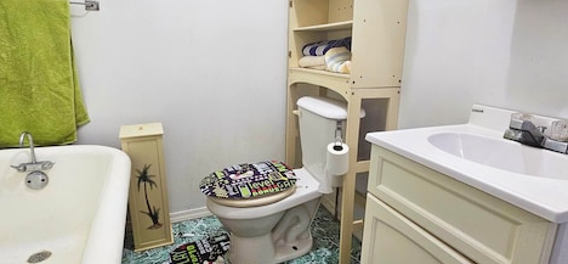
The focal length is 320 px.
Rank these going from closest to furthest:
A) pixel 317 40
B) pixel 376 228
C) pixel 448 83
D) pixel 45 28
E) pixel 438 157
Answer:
pixel 438 157 < pixel 376 228 < pixel 448 83 < pixel 45 28 < pixel 317 40

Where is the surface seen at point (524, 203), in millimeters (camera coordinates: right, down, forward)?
(439, 130, 576)

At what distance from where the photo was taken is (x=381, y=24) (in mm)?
1342

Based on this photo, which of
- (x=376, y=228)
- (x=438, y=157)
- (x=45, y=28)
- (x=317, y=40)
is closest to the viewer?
(x=438, y=157)

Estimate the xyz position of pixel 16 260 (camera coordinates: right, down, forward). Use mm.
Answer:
(-1134, 545, 1380)

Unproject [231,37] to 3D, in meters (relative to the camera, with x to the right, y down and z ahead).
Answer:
(-0.31, -0.56, 1.88)

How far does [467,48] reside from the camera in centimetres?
118

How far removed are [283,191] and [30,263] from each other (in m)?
1.11

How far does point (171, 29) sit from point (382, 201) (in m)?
1.42

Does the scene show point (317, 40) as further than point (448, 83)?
Yes

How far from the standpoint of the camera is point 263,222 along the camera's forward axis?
149 cm

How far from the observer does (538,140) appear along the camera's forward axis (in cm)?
90

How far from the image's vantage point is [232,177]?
157cm

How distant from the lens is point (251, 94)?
201cm

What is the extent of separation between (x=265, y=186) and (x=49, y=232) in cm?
103

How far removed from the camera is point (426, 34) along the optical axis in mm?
1328

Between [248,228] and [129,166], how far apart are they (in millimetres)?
588

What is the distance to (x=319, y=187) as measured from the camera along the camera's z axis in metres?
1.57

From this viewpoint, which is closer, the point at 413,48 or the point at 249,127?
the point at 413,48

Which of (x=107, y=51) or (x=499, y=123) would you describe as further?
(x=107, y=51)

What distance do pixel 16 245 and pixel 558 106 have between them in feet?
7.04

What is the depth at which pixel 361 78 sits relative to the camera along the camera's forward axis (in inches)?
53.0

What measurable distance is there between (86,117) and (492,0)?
1.88 m
